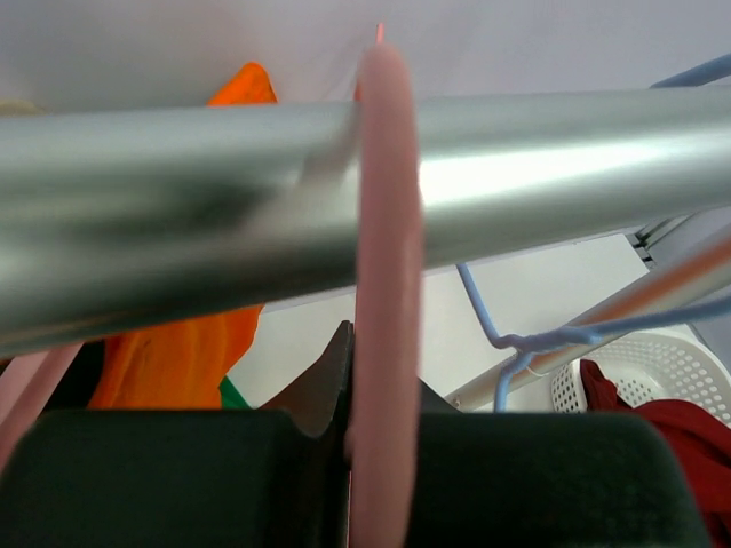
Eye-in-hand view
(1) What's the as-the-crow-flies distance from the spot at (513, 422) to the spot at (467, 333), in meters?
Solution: Straight line: 0.592 m.
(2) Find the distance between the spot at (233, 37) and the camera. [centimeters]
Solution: Approximately 23.0 cm.
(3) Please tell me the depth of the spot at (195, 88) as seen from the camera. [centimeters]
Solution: The depth is 24.1 cm.
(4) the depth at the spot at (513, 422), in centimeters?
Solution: Roughly 3.3 cm from the viewpoint.
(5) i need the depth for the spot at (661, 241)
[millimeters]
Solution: It's about 812 mm away.
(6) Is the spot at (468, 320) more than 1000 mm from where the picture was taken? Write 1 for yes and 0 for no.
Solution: 0
